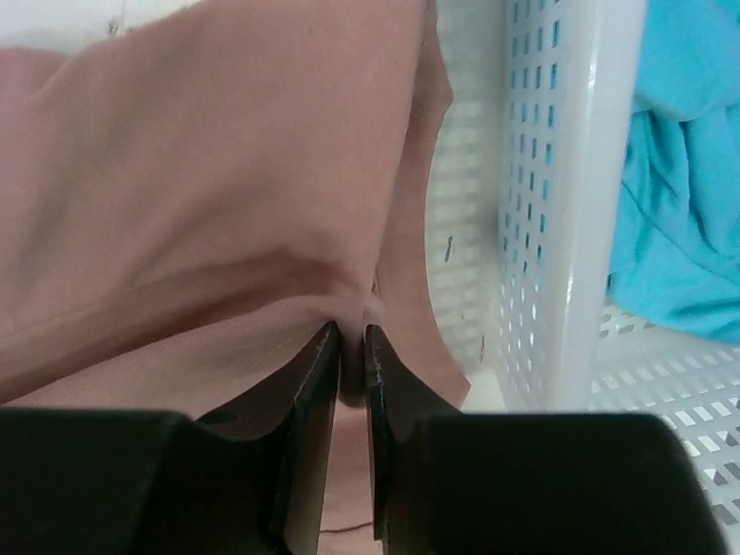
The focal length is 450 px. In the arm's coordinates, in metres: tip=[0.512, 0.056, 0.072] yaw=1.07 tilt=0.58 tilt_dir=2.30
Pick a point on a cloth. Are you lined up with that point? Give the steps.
Cloth: at (214, 176)
Going straight down, the gripper lands at: (332, 287)
Offset right in the picture ≈ -0.043 m
Offset up in the picture ≈ 0.047 m
Picture right, in the arm's axes = (cos(yaw), sin(yaw)) = (cos(1.07), sin(1.07)) = (0.480, 0.877)
Picture up, in the arm's axes = (-sin(yaw), cos(yaw)) = (-0.877, 0.480)
Move = offset right × picture right + offset up × picture up = -0.043 × (0.480, 0.877) + 0.047 × (-0.877, 0.480) = (-0.062, -0.015) m
New position = tip + move = (0.512, 0.056) + (-0.062, -0.015) = (0.450, 0.041) m
Distance to move = √((-0.062)² + (-0.015)²) = 0.064 m
Lined up (within 0.02 m)? 0.064 ≥ 0.02, so no
